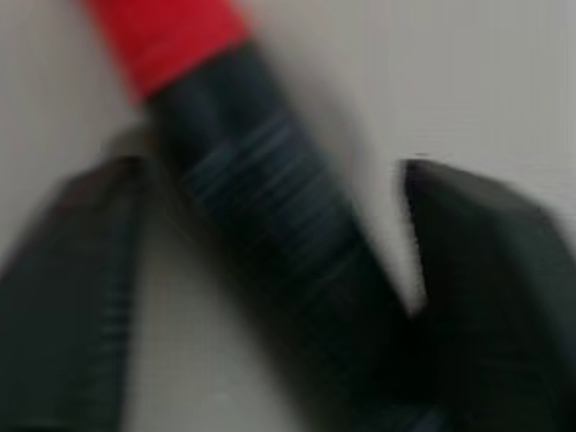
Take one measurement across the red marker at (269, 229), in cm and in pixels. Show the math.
Physical span ≈ 1.6 cm
Edge pixels: (227, 254), (341, 189)
Span in pixels = sqrt((341 - 227)^2 + (254 - 189)^2) = 131 px
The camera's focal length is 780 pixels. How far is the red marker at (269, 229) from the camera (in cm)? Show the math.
Depth = focal length * physical span / span in pixels = 780 * 1.6 / 131 = 9.5 cm
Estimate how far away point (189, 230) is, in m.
0.09
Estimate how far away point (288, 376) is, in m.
0.09
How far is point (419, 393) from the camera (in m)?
0.09
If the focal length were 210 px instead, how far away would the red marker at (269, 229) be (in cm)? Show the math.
Depth = focal length * physical span / span in pixels = 210 * 1.6 / 131 = 2.6 cm
